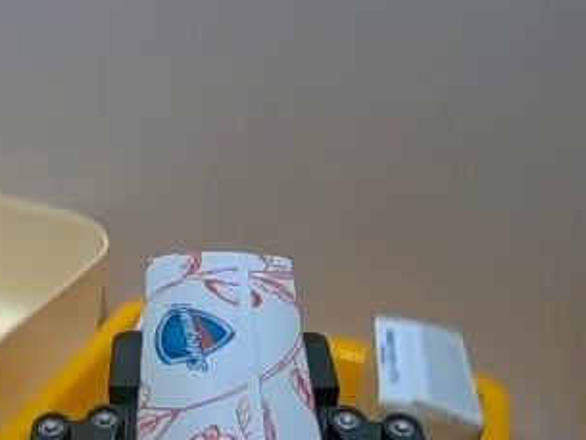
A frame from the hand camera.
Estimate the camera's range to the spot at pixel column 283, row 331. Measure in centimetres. approx. 15.9 cm
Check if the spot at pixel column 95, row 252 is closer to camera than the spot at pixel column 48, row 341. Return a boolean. false
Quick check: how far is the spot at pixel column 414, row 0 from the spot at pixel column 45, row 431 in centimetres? approx. 28.4 cm
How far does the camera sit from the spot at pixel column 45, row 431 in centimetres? approx. 14.4 cm
